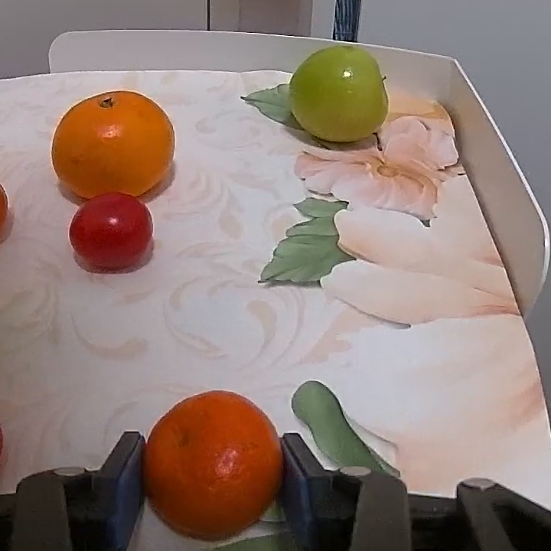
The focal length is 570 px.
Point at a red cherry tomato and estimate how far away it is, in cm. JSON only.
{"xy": [112, 226], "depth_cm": 21.4}
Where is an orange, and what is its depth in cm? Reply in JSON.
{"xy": [214, 464], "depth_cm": 12.1}
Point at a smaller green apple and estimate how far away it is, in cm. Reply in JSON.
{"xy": [337, 94], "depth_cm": 27.2}
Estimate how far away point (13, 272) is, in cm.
22.7
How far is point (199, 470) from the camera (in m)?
0.121
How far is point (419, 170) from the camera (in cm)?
28.2
